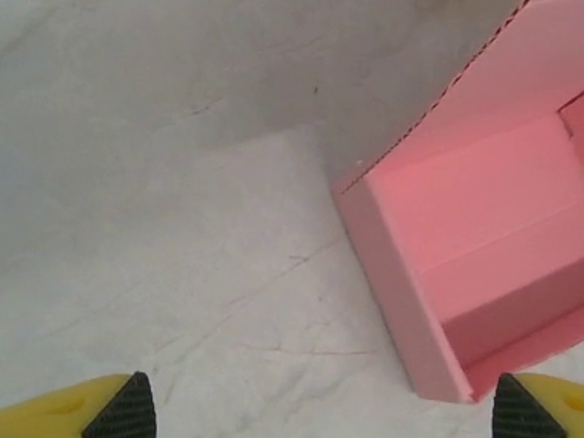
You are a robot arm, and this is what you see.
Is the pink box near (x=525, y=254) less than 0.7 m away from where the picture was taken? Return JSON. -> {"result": true}
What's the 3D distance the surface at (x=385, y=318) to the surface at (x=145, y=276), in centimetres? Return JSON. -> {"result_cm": 10.5}
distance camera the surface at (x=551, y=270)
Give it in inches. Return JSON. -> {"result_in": 11.7}
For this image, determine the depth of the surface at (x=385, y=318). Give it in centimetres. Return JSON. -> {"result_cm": 26.8}
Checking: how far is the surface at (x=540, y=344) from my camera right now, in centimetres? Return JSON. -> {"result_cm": 27.1}
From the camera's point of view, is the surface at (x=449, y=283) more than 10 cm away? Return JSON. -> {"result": true}
